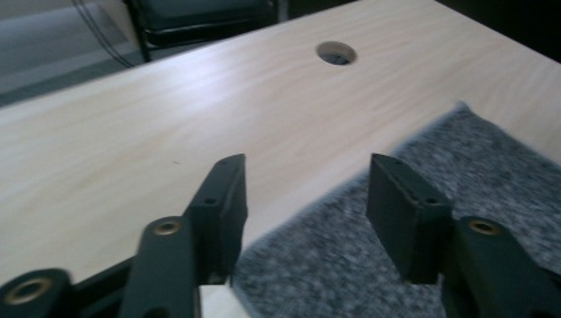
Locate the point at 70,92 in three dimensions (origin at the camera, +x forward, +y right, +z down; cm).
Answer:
(26.1, -19.3, -6.2)

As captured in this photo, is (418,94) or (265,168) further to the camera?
(418,94)

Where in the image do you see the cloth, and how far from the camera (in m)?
(462, 172), 0.248 m

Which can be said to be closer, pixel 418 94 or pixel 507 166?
pixel 507 166

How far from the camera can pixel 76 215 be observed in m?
0.20

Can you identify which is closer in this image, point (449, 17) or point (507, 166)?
point (507, 166)

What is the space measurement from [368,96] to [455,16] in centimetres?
26.0

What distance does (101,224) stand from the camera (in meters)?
0.19

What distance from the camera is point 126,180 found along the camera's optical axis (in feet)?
0.70

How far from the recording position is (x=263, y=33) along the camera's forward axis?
0.35m

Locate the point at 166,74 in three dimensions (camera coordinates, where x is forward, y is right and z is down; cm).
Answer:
(28.8, -11.6, -8.5)

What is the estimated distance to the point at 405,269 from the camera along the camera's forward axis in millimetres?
76

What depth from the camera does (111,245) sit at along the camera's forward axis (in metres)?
0.18

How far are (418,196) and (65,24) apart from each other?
1677mm

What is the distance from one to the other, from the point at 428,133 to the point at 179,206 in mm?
231

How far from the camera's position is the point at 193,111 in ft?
0.86

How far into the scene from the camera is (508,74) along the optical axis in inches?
13.69

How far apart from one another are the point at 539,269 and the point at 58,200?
0.25 meters
